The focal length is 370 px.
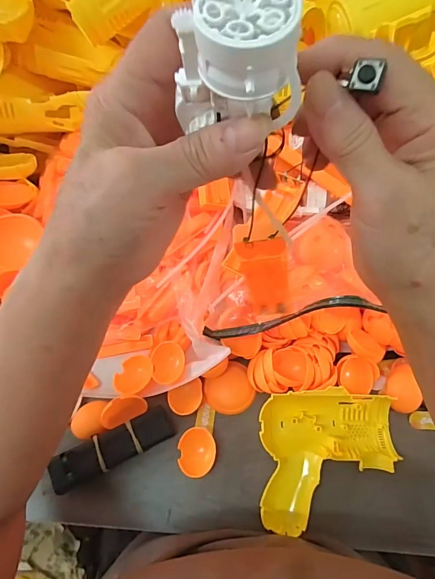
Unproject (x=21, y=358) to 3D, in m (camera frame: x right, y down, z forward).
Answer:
(-0.093, 0.034, 0.186)

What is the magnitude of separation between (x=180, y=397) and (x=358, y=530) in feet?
0.662

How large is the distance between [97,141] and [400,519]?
1.272 feet

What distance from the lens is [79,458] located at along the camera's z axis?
0.336 meters

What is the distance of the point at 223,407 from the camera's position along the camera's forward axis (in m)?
0.371

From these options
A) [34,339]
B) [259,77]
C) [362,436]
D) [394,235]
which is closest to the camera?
[259,77]

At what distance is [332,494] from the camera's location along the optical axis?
32.2cm

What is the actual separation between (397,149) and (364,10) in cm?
25.4

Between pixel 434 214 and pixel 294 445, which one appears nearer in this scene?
pixel 434 214

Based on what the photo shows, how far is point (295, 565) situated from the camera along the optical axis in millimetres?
222

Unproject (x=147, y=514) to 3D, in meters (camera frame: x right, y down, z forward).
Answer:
(-0.064, 0.208, 0.338)

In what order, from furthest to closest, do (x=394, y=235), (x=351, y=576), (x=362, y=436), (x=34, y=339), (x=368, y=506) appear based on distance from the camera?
(x=362, y=436), (x=368, y=506), (x=351, y=576), (x=34, y=339), (x=394, y=235)

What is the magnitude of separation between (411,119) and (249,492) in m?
0.325

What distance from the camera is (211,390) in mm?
378

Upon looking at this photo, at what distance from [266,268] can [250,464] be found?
0.648ft

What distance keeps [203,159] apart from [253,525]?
0.319 metres

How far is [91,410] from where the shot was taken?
371 mm

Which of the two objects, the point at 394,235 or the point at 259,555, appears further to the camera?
the point at 259,555

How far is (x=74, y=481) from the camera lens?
333 mm

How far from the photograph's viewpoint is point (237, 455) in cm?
35.4

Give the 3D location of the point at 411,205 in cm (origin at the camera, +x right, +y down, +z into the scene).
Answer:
(7.8, -3.3, 14.6)

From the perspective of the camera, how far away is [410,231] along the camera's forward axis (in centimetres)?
14.8

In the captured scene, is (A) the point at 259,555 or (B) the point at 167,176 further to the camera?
(A) the point at 259,555
